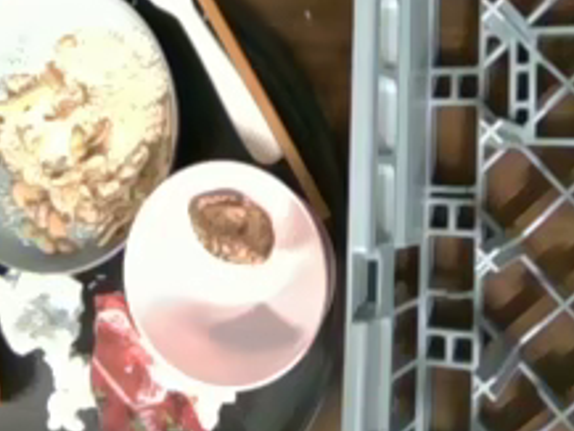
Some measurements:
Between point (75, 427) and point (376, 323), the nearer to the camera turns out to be point (376, 323).
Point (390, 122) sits 40 centimetres from the camera.
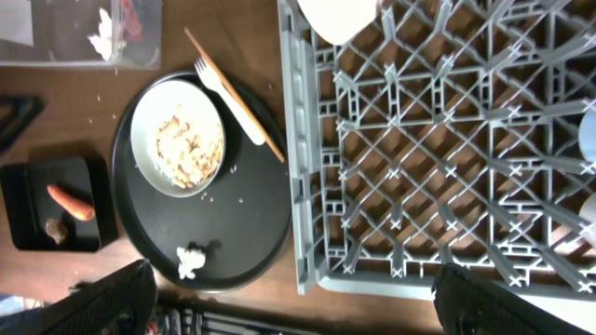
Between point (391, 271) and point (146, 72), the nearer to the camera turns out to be point (391, 271).
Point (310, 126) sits 38 centimetres from the camera.
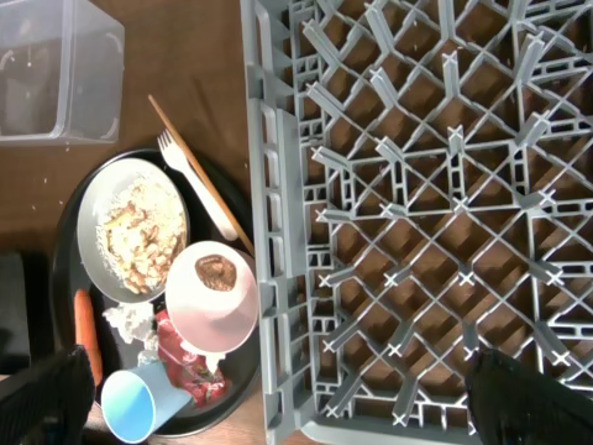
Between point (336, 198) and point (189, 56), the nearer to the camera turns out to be point (336, 198).
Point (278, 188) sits 37 centimetres from the camera.
